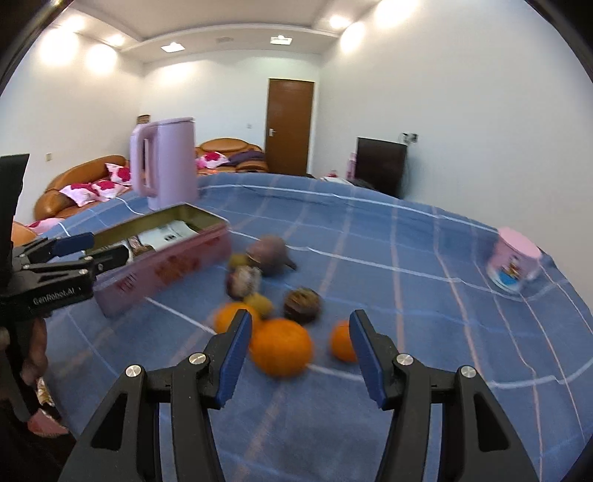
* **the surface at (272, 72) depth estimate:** 323 cm
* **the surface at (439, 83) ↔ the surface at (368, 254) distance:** 157 cm
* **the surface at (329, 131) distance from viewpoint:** 318 cm
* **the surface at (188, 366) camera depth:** 7 cm
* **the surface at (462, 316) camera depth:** 21 cm
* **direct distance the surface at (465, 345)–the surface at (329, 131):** 365 cm
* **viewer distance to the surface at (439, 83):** 98 cm
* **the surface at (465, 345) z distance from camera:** 17 cm
